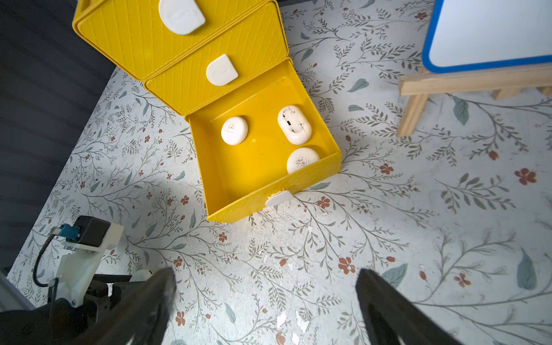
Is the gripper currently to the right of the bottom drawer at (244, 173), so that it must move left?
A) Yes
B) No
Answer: A) Yes
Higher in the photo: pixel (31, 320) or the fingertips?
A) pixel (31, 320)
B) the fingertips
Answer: B) the fingertips
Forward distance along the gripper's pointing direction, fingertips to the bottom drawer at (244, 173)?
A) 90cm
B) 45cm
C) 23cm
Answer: C) 23cm
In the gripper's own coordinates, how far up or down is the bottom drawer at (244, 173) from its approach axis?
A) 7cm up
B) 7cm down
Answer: B) 7cm down
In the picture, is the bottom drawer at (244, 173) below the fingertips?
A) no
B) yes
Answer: A) no
